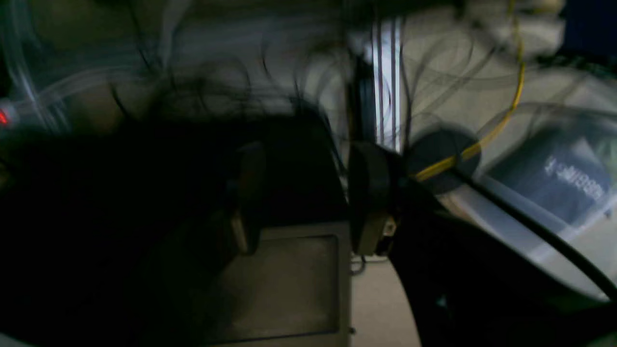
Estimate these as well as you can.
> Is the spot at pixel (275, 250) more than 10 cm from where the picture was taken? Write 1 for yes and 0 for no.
1
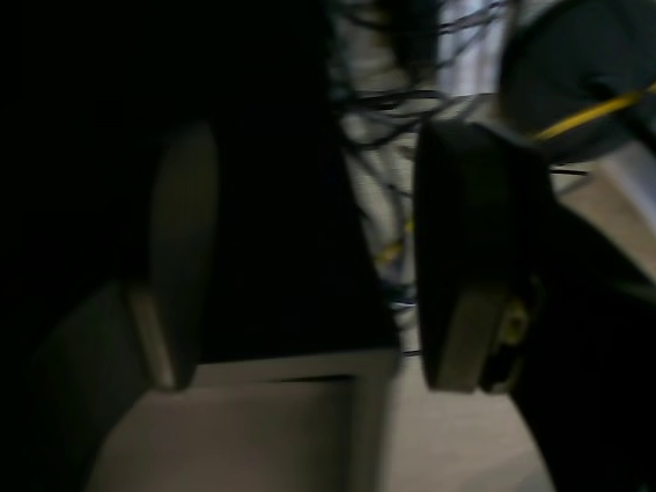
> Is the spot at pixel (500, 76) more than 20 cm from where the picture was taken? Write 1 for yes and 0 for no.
1
